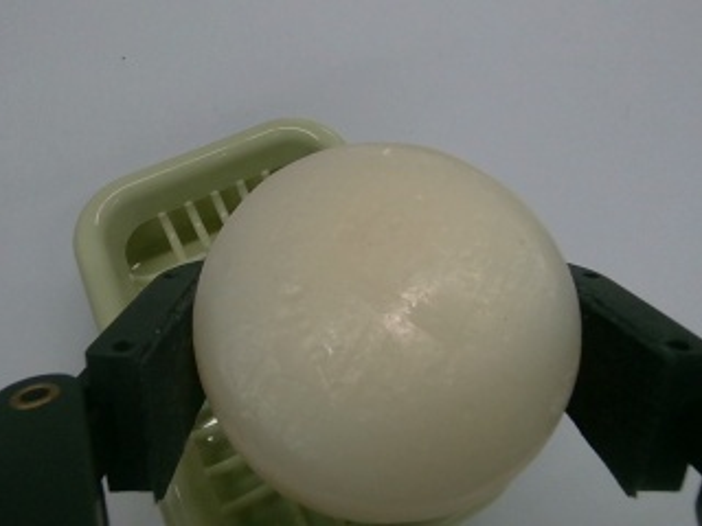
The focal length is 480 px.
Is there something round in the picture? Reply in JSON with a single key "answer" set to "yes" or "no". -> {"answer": "yes"}
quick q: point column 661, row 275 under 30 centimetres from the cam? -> yes
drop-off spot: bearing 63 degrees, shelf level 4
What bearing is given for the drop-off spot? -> 63 degrees
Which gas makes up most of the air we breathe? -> Nitrogen
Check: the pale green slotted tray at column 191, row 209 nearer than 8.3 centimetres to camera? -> no
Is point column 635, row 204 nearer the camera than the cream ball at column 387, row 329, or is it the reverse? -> the cream ball at column 387, row 329
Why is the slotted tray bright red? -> It's pale green, not red.
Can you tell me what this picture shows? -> A dark gripper holds a cream-coloured ball above a pale green slotted tray on a plain light surface.
